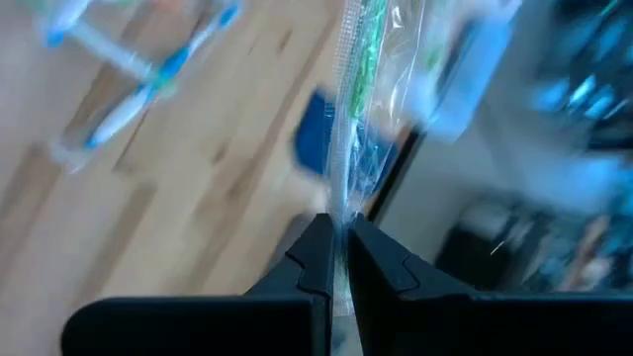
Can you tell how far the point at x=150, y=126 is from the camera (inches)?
about 11 in
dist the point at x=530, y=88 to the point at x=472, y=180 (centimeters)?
about 105 cm
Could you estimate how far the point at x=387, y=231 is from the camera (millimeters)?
about 2114 mm
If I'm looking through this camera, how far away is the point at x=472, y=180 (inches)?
about 105 in
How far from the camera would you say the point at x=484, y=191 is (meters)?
about 2.88 m
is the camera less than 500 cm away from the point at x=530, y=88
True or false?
true
